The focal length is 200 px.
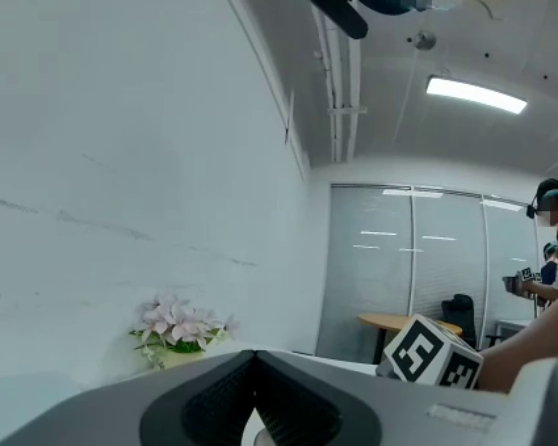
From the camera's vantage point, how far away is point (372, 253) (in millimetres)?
2326

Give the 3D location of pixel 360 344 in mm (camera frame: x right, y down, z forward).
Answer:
(1018, 1396, 2038)

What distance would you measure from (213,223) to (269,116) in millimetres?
846

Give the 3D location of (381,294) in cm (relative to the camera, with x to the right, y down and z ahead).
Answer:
(123.8, 80.3, 216.6)

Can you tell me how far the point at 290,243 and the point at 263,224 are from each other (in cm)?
65.3

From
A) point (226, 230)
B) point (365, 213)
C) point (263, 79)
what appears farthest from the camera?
point (365, 213)

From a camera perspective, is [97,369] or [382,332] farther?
[382,332]

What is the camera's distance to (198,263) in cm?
53.7

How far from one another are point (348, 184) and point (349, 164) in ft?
0.985

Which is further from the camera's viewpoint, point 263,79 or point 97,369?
point 263,79

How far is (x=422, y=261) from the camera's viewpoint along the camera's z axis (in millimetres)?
2154

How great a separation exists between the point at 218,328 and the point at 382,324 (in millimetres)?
1489

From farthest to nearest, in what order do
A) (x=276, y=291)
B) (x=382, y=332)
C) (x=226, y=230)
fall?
1. (x=382, y=332)
2. (x=276, y=291)
3. (x=226, y=230)

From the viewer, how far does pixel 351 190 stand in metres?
2.606

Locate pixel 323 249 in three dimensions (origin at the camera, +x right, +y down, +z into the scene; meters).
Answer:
(0.550, 0.320, 2.418)

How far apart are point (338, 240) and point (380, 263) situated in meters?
0.574

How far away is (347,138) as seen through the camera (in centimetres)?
241.5

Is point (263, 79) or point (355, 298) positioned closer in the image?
point (263, 79)

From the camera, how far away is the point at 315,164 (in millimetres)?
2800

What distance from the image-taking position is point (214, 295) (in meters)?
0.604

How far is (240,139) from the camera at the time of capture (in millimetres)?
801

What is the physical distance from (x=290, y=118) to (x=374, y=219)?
1.581 metres

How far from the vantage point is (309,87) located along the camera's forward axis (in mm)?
2333
